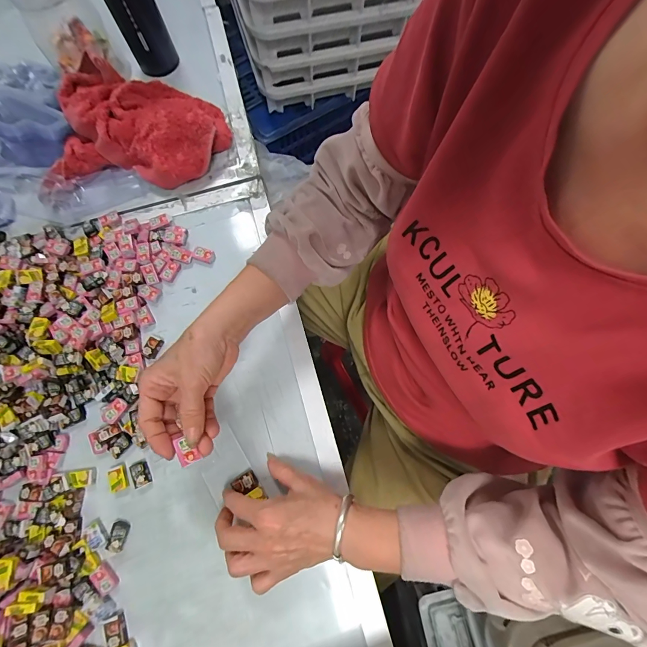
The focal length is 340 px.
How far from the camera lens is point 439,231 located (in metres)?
0.244

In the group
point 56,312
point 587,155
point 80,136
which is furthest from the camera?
point 80,136

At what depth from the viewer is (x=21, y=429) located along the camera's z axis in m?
0.390

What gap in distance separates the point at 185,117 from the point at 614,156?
0.475 m

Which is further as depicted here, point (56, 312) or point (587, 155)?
point (56, 312)

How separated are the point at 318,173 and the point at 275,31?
0.476 metres

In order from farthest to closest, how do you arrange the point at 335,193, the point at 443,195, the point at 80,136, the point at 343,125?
the point at 343,125 > the point at 80,136 > the point at 335,193 > the point at 443,195

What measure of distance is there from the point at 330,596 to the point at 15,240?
0.582 m

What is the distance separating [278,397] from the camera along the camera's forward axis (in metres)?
0.410

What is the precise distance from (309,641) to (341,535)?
0.450 ft

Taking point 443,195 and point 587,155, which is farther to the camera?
point 443,195

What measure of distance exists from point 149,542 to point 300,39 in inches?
33.21

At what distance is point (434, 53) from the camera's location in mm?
205

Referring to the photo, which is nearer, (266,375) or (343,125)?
(266,375)

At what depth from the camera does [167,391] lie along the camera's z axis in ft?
1.048

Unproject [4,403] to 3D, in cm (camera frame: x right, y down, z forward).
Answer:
(-36.0, 9.1, 38.9)

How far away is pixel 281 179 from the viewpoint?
0.590 meters

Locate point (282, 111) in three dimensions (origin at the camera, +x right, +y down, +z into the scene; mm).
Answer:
(-95, -496, 806)

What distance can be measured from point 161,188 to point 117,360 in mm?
244

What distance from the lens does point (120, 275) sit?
0.440 metres

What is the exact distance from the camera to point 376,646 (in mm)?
339

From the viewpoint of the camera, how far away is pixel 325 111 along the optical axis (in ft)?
2.678

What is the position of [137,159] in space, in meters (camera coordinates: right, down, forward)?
(-0.258, -0.227, 0.479)
